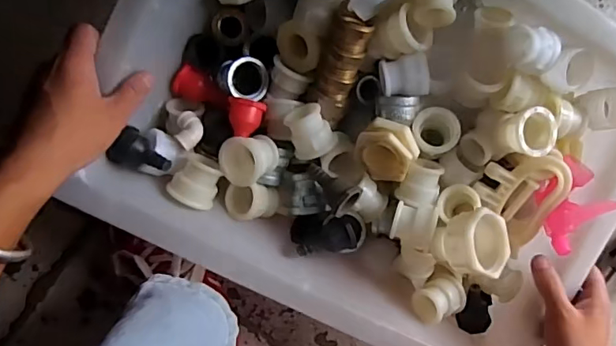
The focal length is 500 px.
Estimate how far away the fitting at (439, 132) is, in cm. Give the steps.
Edges: (436, 106), (436, 159)
Physical span ≈ 5.0 cm
Span in pixels = 159 − 106 = 53 px
Distance from the camera = focal length × physical span / span in pixels = 500 × 5.0 / 53 = 47.2 cm
